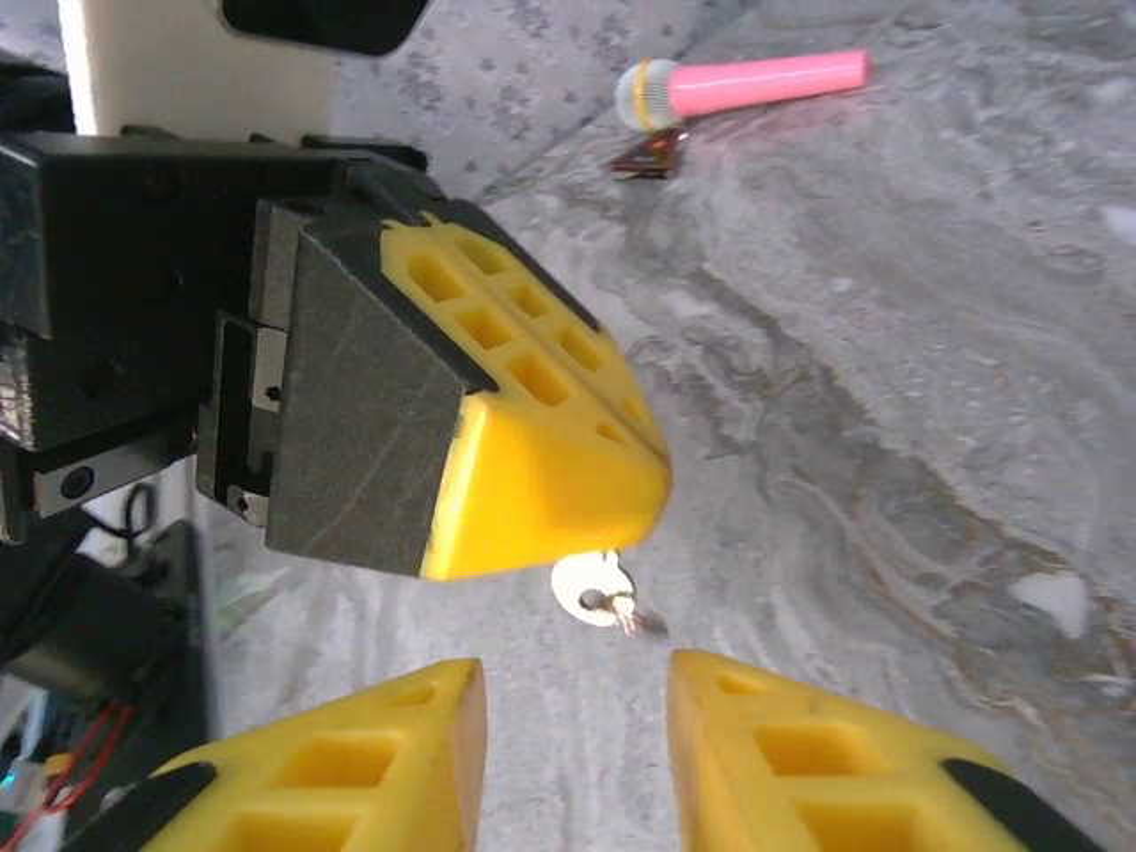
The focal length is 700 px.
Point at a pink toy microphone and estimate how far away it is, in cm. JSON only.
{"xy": [661, 93], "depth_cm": 50.1}
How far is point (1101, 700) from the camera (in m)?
0.19
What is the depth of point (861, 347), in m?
0.31
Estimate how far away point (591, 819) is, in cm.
22.4
